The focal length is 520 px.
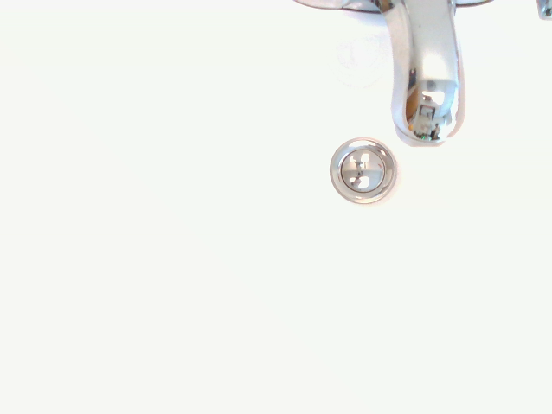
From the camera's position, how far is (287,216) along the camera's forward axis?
18.34 inches

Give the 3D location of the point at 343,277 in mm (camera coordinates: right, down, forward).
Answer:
(59, 61, 459)

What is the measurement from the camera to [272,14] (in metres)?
0.479

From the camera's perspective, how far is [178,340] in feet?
1.516

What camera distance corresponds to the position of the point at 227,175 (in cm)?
47.1

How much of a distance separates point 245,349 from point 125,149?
20.8 cm

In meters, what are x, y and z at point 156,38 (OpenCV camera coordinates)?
(-0.109, -0.154, 0.481)

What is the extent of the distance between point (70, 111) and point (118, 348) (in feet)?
0.713

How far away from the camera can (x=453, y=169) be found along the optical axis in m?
0.458

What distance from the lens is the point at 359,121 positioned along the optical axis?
0.468 meters

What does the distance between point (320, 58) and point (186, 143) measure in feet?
0.472

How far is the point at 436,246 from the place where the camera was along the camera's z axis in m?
0.456

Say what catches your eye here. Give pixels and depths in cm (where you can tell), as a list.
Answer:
- spout (424, 85)
- round drain (362, 171): 46.0 cm

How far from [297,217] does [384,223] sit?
0.077 m

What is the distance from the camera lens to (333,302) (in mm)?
458
